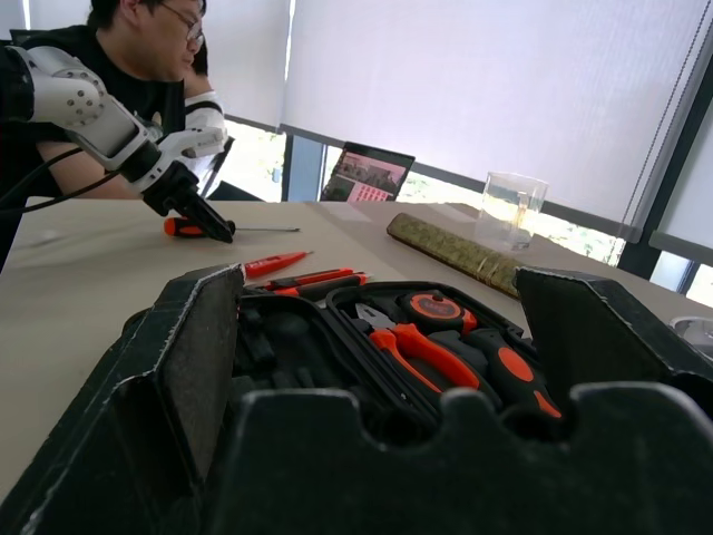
<question>Which one is deeper in the image, the surface at (472,109) or the surface at (427,352)?</question>
<answer>the surface at (472,109)</answer>
<question>depth check: the surface at (355,137) vs the surface at (328,255), which is farther</question>
<answer>the surface at (355,137)</answer>
<question>Hey, which is nearer the camera, the surface at (330,372) or the surface at (109,61)?</question>
<answer>the surface at (330,372)</answer>
<question>What's the distance from my viewpoint to the surface at (370,99)? I need it in centimetres. Round it.</question>
<answer>approximately 134 cm</answer>
<question>How far is the surface at (355,137) from the surface at (109,61)? I need it in centimetres. Round it.</question>
<answer>approximately 73 cm</answer>
